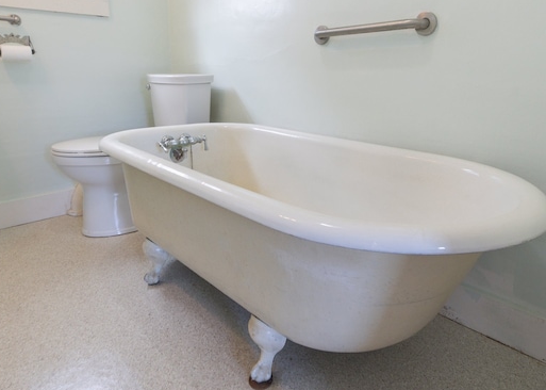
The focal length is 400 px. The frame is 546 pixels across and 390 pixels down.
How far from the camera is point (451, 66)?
1.25 metres

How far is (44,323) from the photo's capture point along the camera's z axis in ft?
4.29

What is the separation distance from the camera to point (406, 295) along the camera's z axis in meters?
0.82

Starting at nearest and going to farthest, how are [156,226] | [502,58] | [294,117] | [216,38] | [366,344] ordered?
[366,344] < [502,58] < [156,226] < [294,117] < [216,38]

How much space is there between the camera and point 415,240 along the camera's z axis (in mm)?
626

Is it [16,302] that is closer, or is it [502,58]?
[502,58]

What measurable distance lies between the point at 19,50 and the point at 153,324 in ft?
4.69

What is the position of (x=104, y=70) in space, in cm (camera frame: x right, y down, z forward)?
(-93, -68, 224)

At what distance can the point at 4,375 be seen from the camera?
108 centimetres

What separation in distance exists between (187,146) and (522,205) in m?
1.25

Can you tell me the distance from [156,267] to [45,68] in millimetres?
1244

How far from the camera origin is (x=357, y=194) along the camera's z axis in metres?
1.40

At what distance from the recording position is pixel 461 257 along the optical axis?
822mm

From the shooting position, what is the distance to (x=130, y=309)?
1.40 m

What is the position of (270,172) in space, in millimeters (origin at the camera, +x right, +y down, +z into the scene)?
(-9, -97, 1719)

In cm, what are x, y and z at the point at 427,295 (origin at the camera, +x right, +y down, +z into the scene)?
(33, 21, 85)

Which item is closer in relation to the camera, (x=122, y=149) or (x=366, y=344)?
(x=366, y=344)

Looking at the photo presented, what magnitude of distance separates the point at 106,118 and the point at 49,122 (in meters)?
0.30

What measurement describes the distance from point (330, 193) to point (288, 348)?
575 millimetres

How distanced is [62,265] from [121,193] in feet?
1.47

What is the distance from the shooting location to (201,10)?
2.21 metres

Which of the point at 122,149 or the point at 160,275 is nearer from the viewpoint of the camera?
the point at 122,149

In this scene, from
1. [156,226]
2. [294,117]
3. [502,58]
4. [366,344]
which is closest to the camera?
[366,344]
